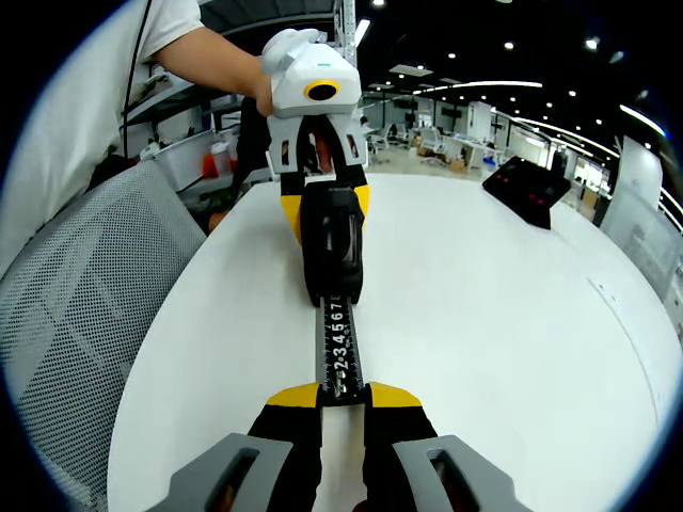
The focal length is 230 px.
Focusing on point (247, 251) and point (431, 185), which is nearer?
point (247, 251)

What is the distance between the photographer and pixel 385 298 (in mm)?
193

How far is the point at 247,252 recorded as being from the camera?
263 millimetres

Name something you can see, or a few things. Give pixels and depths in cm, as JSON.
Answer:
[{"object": "case", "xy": [332, 251], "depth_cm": 16.6}, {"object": "blade", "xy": [338, 346], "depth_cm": 13.6}]

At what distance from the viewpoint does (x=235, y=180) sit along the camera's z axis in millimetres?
1018

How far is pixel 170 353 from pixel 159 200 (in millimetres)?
226

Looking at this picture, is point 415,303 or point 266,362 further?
point 415,303

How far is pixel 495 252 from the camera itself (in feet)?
0.805

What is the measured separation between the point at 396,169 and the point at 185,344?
350.1 centimetres

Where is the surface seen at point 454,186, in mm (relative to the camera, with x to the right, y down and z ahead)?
(268, -206, 480)

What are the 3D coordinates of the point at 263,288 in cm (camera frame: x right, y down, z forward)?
(-7.8, 1.7, 20.5)

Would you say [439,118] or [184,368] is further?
[439,118]

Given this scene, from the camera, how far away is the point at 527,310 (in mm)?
161

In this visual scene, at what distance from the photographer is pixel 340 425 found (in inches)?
4.18

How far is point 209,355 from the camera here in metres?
0.140

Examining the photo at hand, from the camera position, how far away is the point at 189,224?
11.26 inches

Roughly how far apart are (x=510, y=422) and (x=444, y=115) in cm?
636.3

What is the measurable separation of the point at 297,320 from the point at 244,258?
0.124 meters
